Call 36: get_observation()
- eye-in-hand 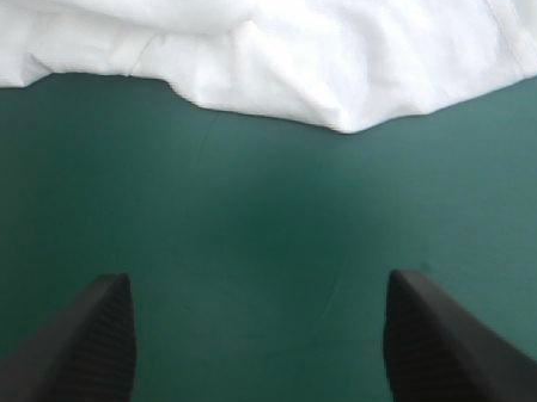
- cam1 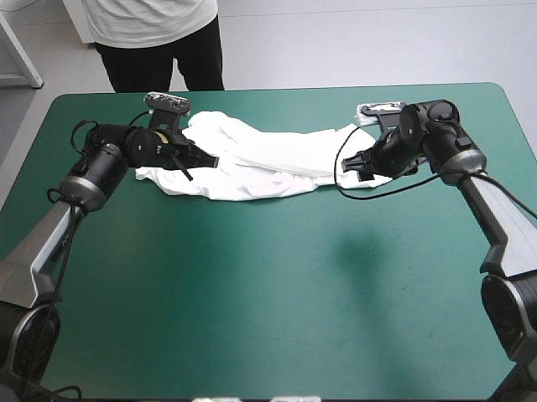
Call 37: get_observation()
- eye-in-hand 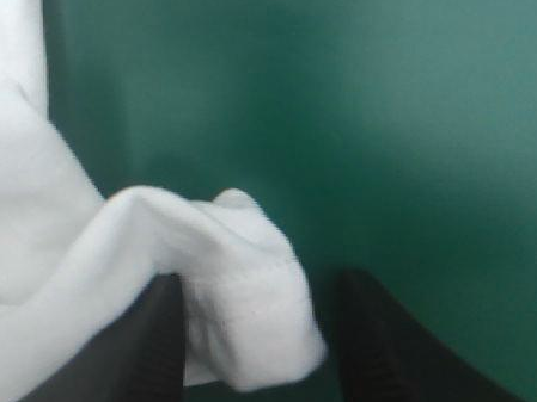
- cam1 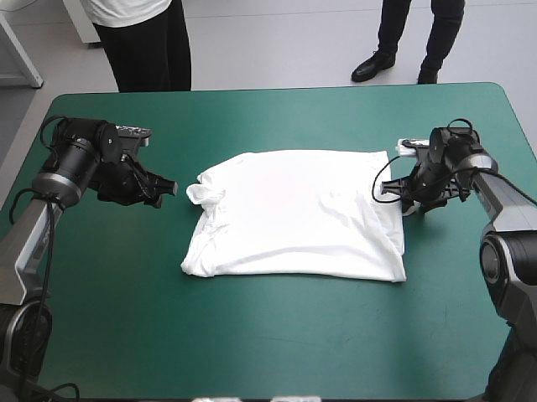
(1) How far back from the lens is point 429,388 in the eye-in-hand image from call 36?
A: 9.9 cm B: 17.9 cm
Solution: A
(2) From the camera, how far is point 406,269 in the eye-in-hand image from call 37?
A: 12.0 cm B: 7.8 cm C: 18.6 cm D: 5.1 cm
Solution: A
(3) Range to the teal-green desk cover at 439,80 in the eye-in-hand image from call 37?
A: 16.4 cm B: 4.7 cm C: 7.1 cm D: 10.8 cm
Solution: D
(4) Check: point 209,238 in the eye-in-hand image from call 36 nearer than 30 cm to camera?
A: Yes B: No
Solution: A
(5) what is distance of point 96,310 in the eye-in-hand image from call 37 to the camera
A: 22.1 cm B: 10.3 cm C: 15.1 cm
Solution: B
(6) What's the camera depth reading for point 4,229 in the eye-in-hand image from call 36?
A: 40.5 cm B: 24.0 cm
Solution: B
